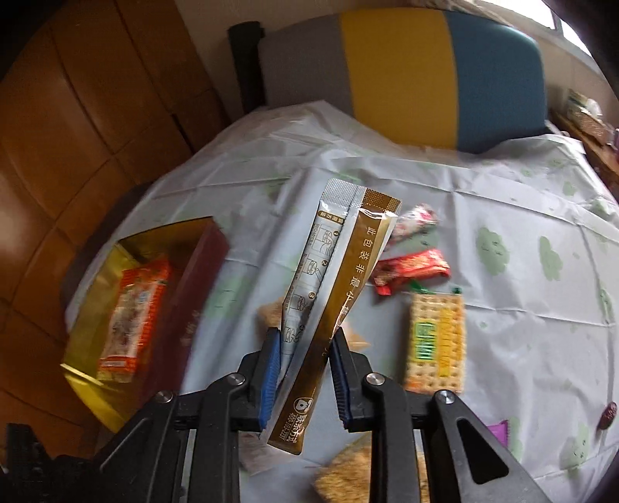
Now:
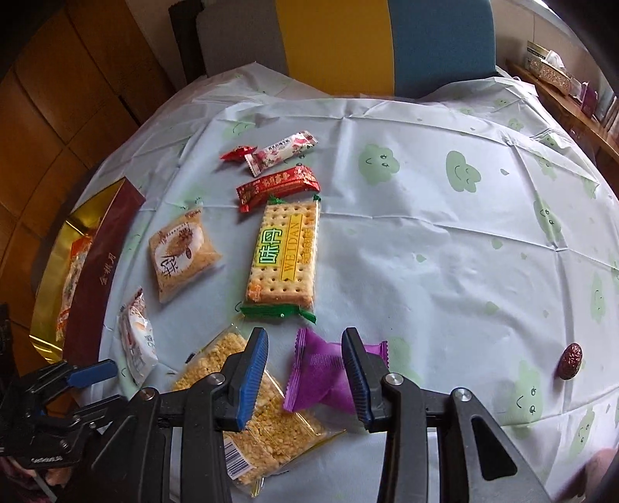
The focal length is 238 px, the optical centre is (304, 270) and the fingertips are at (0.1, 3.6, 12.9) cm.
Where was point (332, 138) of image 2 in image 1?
[449, 215]
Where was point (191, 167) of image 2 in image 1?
[298, 222]
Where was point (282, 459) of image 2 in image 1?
out of view
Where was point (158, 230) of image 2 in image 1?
[272, 297]
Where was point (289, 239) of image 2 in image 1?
[442, 334]
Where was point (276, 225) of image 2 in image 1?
[428, 318]
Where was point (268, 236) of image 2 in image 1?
[421, 330]
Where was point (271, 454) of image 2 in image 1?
out of view
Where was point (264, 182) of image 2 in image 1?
[402, 263]
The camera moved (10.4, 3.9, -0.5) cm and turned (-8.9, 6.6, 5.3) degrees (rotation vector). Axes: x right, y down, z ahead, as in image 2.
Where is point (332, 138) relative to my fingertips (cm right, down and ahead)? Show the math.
Same point in image 1: (449, 215)
Lens distortion: too large to triangulate
Depth by eye ≈ 25.1 cm
Right of the camera ≈ 3.4 cm
Down from the camera ≈ -15.7 cm
Offset = (right, down, depth) - fingertips = (3.4, -15.7, 25.1) - (0.1, 3.6, 12.9) = (3.3, -19.3, 12.2) cm
Between the fingers? no
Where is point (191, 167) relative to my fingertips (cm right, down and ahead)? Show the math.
Same point in image 1: (298, 222)
Lens distortion: too large to triangulate
Depth by eye ≈ 26.5 cm
Right of the camera ≈ -14.7 cm
Down from the camera ≈ -13.5 cm
Offset = (right, down, depth) - fingertips = (-14.7, -13.5, 26.5) - (0.1, 3.6, 12.9) = (-14.8, -17.1, 13.6) cm
Between the fingers? no
